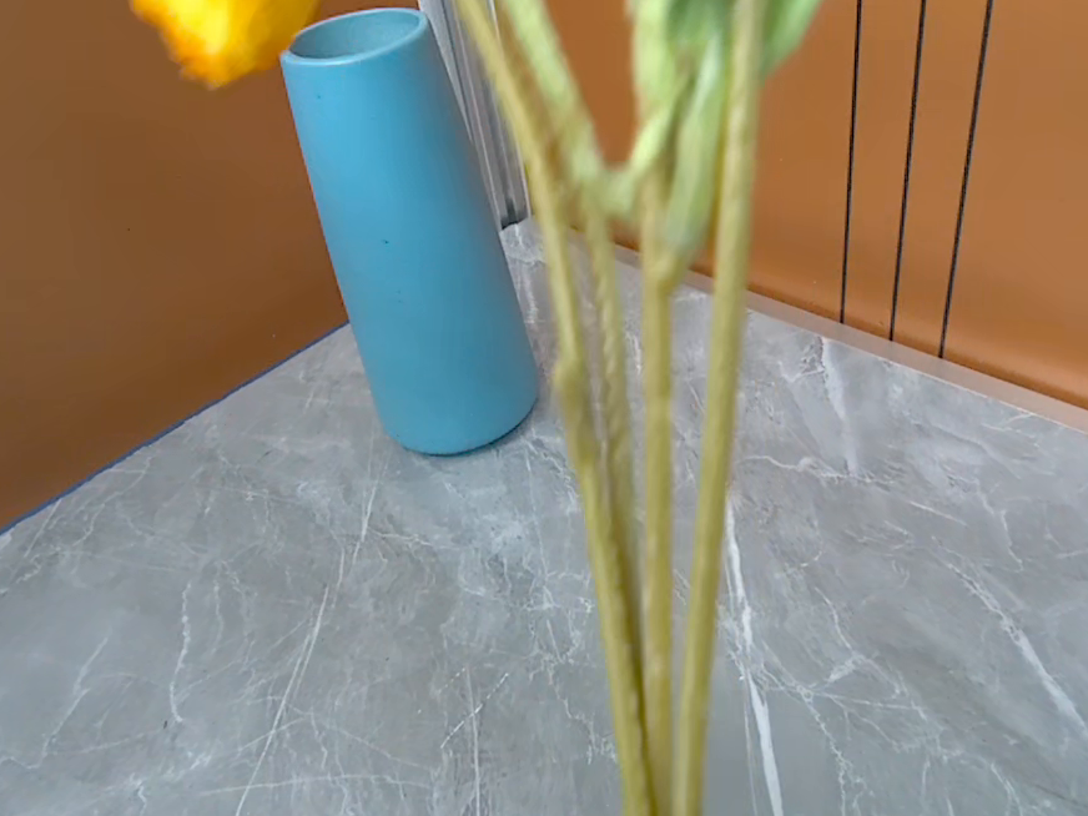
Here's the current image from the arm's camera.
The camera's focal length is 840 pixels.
Q1. Would you say the blue vase seen at x=411, y=228 is wider than 3.3 centimeters?
A1. yep

Q2. The blue vase seen at x=411, y=228 is how far from the camera? Answer in centimetres. Number only.
A2. 41.2

